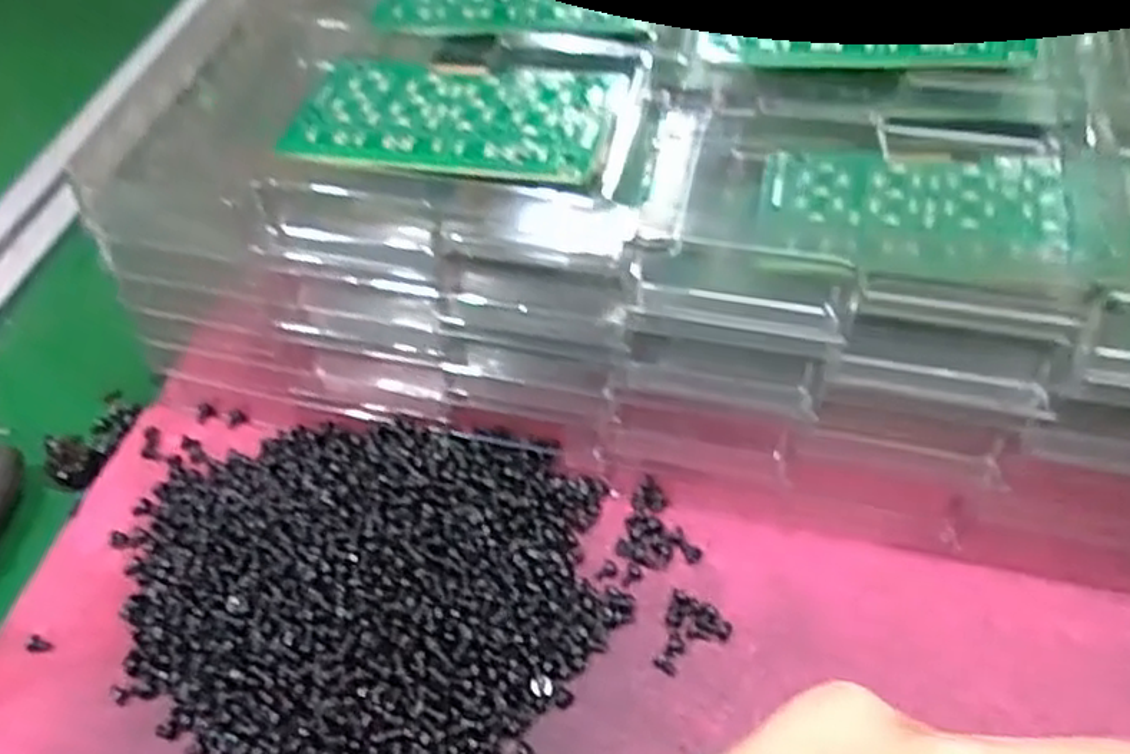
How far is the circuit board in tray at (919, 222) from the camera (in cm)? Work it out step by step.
Opposite edges: (764, 212), (1073, 218)
Real size ≈ 8.4 cm
Size in pixels = √((1073 − 764)² + (218 − 212)²) = 309 px
Focal length ≈ 980 px
Distance = focal length × real size / size in pixels = 980 × 8.4 / 309 = 26.6 cm
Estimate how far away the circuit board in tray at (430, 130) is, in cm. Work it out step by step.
Opposite edges: (297, 110), (612, 130)
Real size ≈ 9.0 cm
Size in pixels = √((612 − 297)² + (130 − 110)²) = 316 px
Distance = focal length × real size / size in pixels = 980 × 9.0 / 316 = 27.9 cm
